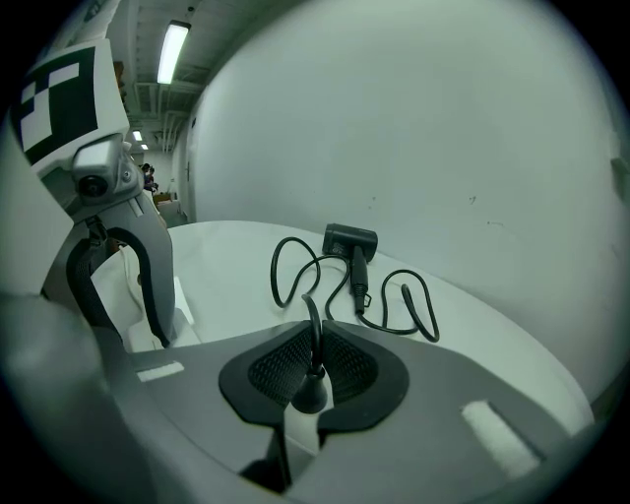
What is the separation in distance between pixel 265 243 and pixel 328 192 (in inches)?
10.31

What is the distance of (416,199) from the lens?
32.4 cm

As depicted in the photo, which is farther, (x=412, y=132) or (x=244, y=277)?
(x=412, y=132)

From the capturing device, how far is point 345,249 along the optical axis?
12.87 inches

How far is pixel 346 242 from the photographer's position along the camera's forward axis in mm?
322

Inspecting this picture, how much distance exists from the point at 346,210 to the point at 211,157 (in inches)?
50.81

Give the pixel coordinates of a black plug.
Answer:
(310,387)

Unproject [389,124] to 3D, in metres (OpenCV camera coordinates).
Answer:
(0.192, -0.335, 0.303)

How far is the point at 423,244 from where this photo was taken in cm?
33.9

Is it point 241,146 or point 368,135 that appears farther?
point 241,146

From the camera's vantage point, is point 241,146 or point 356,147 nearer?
point 356,147

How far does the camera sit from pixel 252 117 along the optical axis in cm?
58.6

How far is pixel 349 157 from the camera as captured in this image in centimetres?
39.4

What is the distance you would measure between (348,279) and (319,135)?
1.546 feet

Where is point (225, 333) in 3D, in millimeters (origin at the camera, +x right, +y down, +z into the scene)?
(-95, 87, 128)

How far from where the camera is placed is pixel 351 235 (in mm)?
320

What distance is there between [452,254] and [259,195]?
0.792m

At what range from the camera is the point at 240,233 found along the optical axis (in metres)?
0.397
